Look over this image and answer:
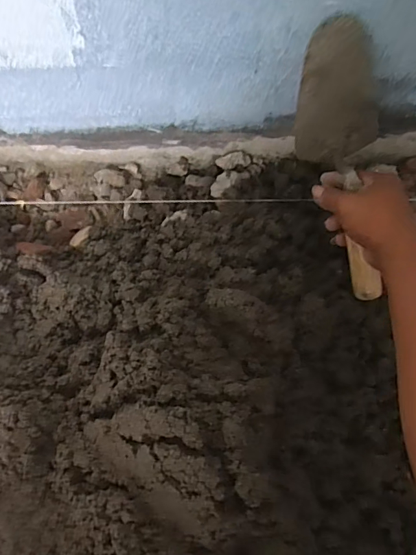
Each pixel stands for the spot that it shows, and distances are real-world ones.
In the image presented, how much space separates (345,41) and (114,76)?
25.1 cm

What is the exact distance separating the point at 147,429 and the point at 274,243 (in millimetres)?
263

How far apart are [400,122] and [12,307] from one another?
1.738 feet

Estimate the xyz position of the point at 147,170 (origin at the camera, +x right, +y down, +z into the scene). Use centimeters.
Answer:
(-8.9, -15.7, 64.2)

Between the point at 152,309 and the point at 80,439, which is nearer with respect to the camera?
the point at 80,439

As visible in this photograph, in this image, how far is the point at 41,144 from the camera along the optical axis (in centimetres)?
60.4

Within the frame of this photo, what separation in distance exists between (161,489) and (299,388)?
168mm

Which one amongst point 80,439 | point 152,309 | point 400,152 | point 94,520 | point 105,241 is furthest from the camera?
point 400,152

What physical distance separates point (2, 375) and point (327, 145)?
1.376ft

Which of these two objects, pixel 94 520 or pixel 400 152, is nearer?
pixel 94 520

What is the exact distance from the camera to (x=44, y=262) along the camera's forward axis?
0.550 metres

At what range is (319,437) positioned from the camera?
0.422 meters

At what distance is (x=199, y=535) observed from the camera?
1.154 ft

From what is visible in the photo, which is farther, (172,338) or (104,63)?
(104,63)

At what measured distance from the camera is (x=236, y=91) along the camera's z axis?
517mm

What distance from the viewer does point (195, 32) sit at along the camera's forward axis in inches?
17.66

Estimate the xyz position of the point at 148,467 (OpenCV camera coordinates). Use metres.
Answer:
(-0.048, 0.155, 0.356)

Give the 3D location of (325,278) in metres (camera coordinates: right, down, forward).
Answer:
(0.135, 0.001, 0.501)

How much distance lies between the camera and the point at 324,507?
1.301 ft

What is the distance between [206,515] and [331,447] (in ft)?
0.473

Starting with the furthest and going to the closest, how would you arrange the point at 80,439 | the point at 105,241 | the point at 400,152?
the point at 400,152 → the point at 105,241 → the point at 80,439

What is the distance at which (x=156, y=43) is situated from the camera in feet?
1.510

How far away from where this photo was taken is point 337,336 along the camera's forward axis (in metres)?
0.471
